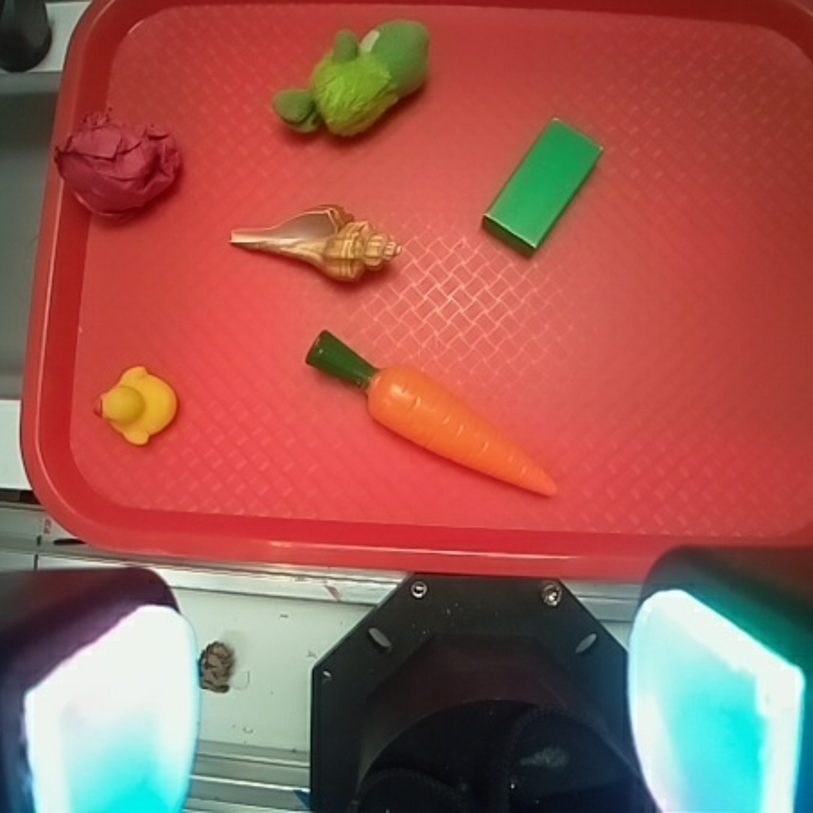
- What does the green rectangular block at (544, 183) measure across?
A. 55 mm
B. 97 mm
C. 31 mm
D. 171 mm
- C. 31 mm
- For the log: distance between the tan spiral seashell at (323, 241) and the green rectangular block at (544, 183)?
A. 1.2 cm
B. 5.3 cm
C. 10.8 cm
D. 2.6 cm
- C. 10.8 cm
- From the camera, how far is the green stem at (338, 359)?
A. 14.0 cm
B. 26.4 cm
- B. 26.4 cm
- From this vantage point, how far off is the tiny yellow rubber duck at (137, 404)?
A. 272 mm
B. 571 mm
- A. 272 mm
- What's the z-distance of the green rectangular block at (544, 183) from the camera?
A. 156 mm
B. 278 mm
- B. 278 mm
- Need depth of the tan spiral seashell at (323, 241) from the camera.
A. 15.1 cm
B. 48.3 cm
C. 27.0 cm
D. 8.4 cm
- C. 27.0 cm
